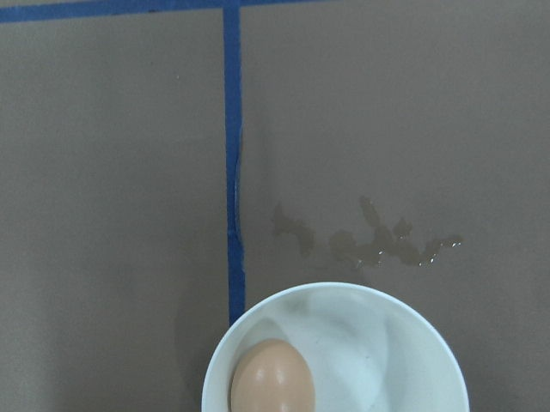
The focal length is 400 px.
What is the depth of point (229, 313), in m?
0.236
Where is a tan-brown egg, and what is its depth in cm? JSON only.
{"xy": [271, 378], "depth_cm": 20.3}
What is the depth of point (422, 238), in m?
0.225
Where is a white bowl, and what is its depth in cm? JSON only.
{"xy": [375, 356], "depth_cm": 22.3}
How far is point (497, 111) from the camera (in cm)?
22.0
